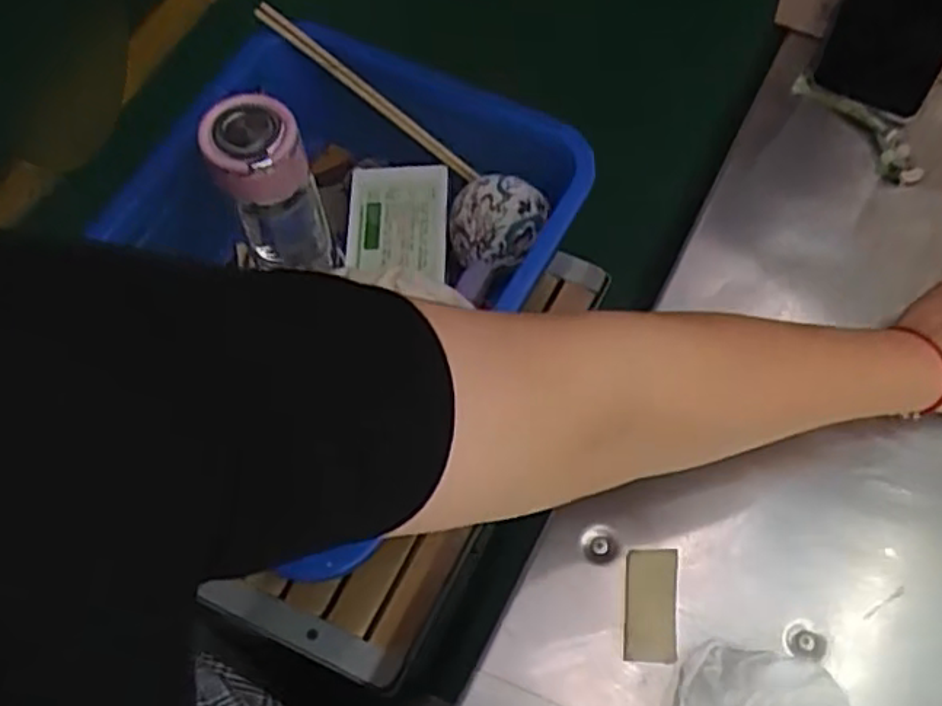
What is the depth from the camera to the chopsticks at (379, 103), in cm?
68.8
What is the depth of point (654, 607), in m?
0.45
